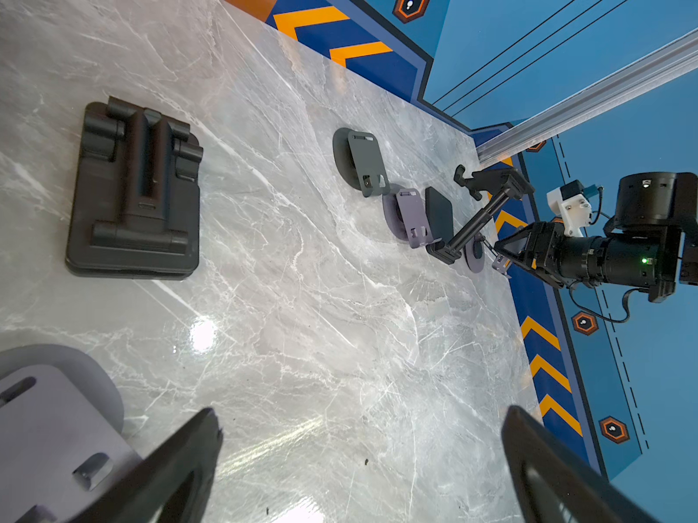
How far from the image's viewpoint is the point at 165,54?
255 millimetres

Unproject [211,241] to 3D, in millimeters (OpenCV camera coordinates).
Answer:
(-112, -15, 246)

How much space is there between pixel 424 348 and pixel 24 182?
393 mm

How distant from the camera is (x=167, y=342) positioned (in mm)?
211

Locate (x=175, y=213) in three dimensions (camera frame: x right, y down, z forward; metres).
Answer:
(-0.121, -0.032, 0.211)

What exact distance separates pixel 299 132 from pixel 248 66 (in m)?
0.077

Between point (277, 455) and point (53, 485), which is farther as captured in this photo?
point (277, 455)

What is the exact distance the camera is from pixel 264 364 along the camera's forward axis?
0.824 feet

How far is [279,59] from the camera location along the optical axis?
337 millimetres

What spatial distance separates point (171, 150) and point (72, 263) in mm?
92

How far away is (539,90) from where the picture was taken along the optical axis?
1.768 feet

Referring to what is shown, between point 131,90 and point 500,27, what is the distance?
0.452m

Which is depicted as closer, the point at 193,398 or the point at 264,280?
the point at 193,398

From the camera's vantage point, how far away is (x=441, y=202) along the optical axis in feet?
1.609

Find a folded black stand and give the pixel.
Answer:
[134,194]

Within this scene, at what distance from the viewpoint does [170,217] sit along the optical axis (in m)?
0.207

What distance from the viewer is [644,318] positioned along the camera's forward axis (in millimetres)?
517

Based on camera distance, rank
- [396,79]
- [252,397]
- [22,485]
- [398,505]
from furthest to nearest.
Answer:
[396,79], [398,505], [252,397], [22,485]
